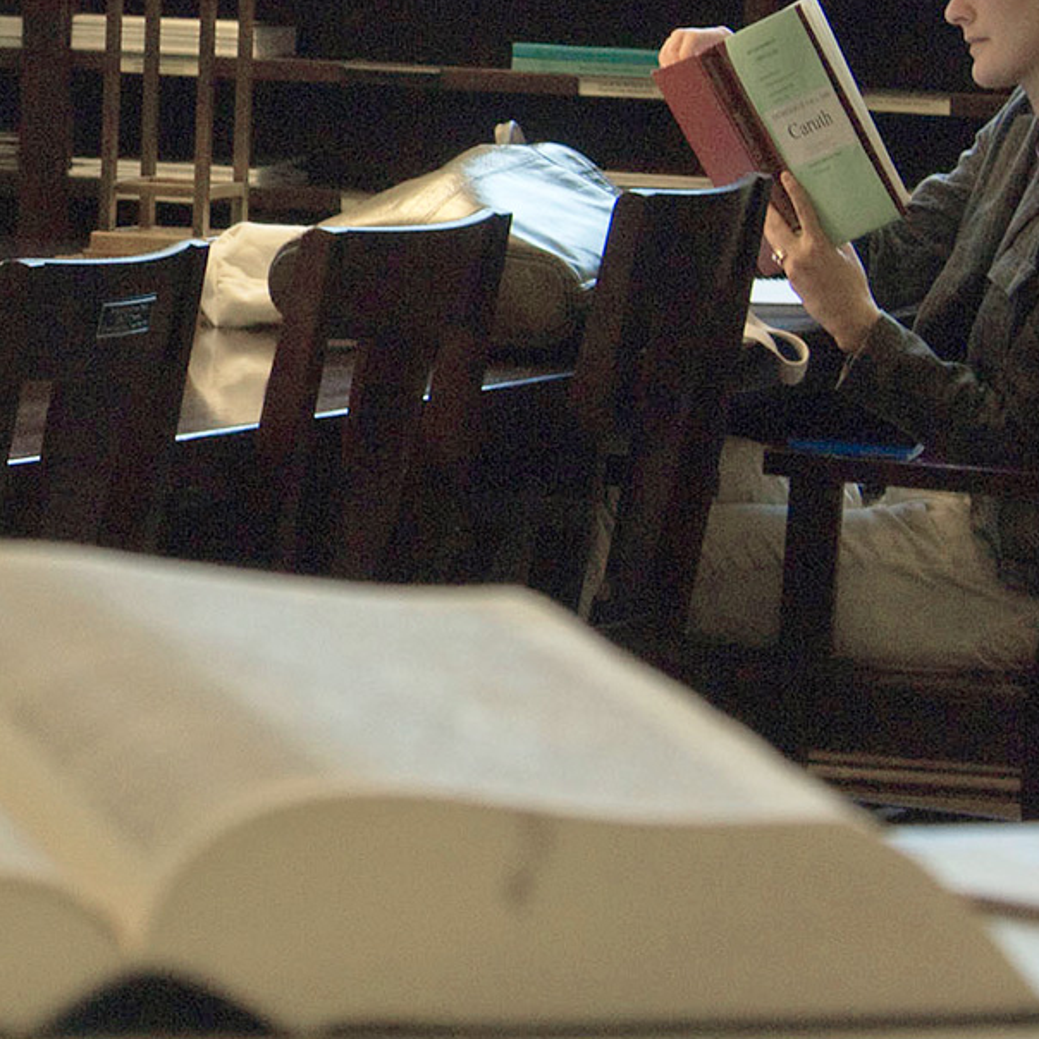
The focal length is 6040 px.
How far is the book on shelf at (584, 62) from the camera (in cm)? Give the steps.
Edge pixels: (512, 56), (658, 65)
Real span ≈ 24.9 cm
Span in pixels = √((658 - 512)² + (65 - 56)²) = 146 px
Distance from the camera = focal length × real span / span in pixels = 6040 × 24.9 / 146 = 1030.1 cm
